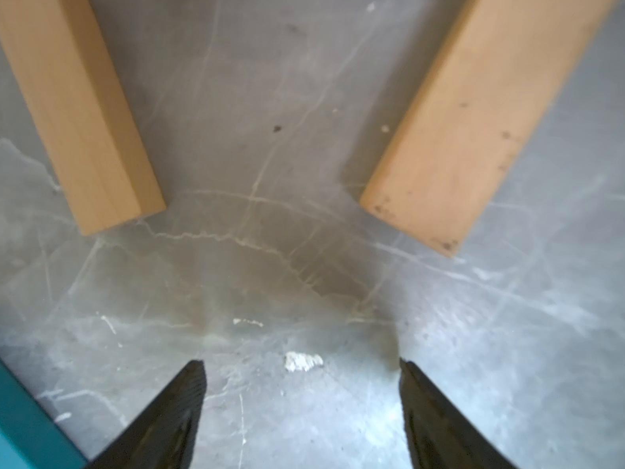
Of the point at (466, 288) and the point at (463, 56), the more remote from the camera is the point at (466, 288).
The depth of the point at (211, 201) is 0.096m.
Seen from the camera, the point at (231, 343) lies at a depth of 0.106m.
